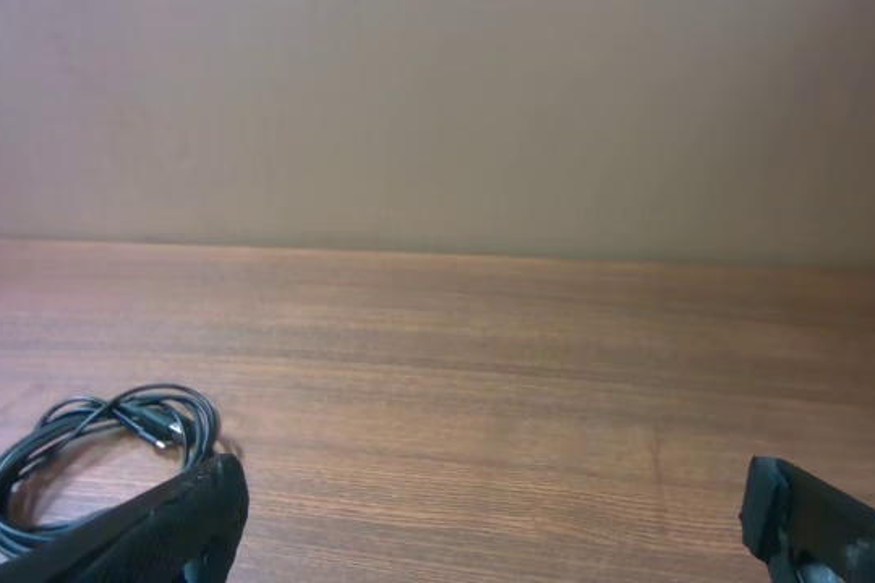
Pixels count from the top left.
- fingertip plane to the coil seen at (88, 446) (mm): 204
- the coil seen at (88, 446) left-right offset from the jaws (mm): 284 to the left
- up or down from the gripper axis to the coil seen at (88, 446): down
